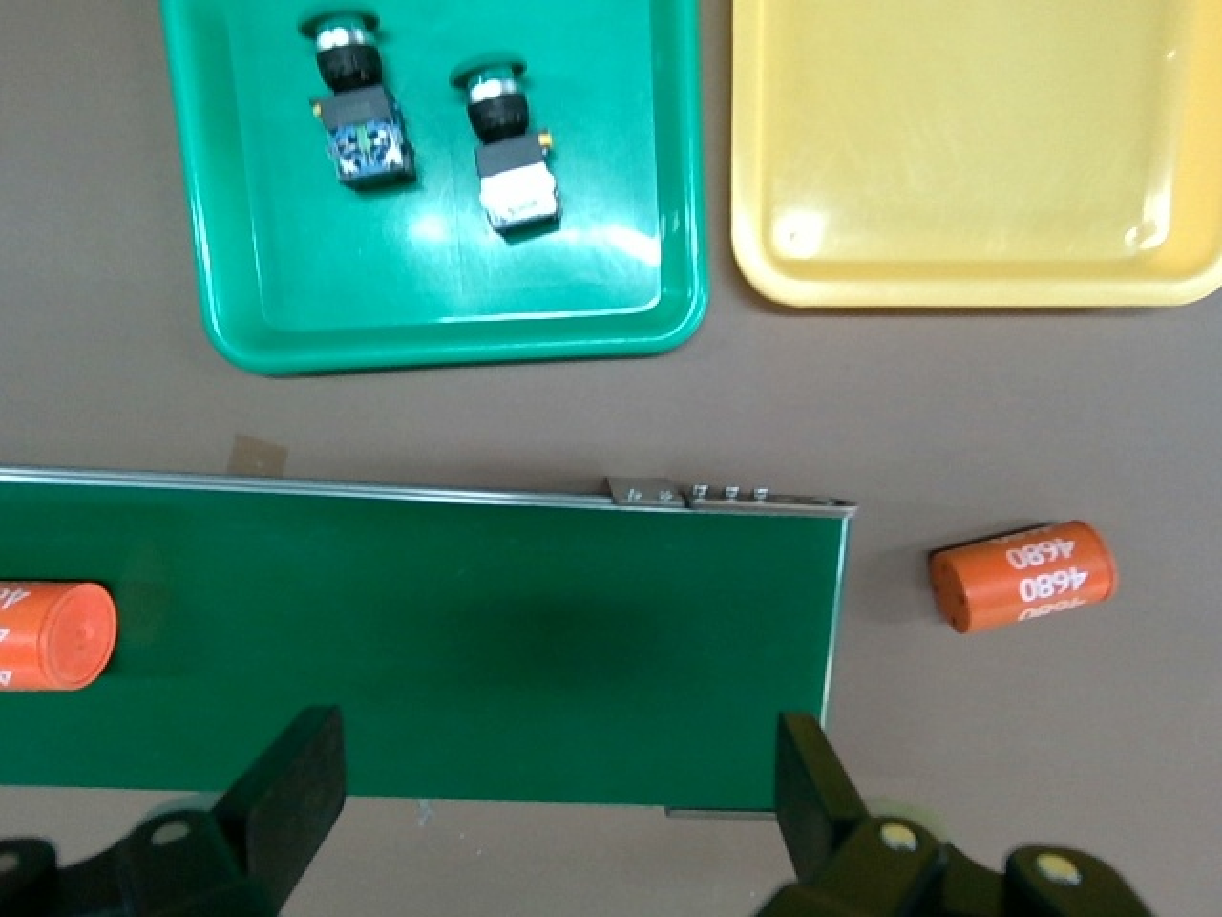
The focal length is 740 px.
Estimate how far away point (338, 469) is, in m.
0.402
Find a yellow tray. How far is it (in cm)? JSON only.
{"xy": [940, 151], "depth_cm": 38.3}
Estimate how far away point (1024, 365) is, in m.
0.403
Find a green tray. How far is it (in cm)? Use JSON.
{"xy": [325, 277], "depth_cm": 38.6}
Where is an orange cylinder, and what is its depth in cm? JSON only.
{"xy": [1041, 572], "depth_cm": 38.3}
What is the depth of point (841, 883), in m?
0.094
